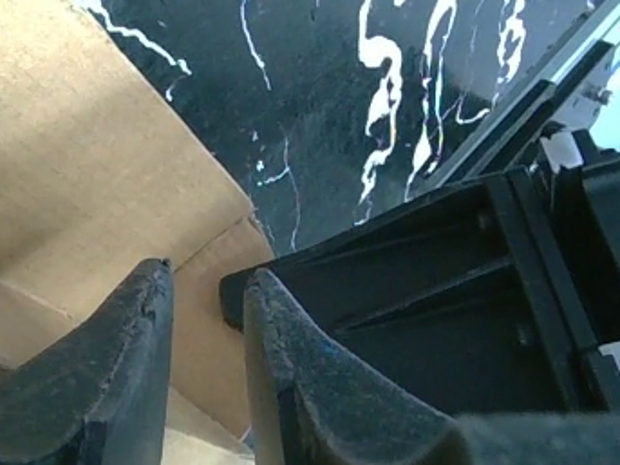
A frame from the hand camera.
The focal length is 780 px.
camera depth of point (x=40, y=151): 16.2 cm
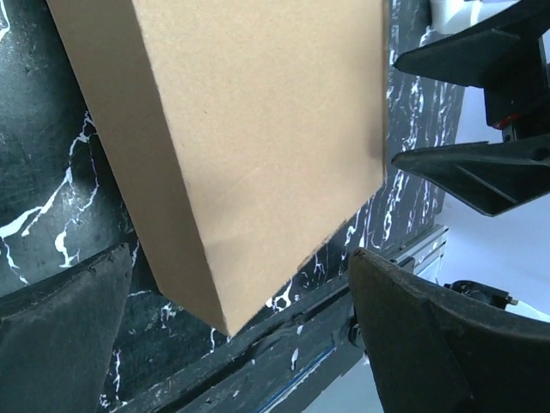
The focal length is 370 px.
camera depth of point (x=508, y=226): 71.3 cm
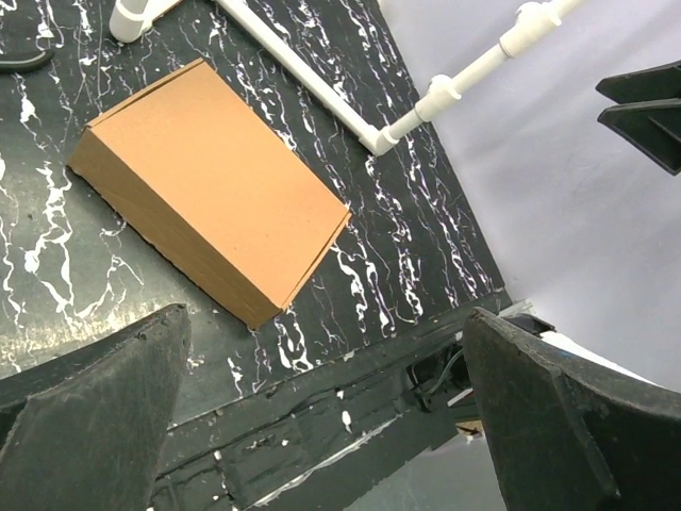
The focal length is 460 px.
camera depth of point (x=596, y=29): 74.5 cm
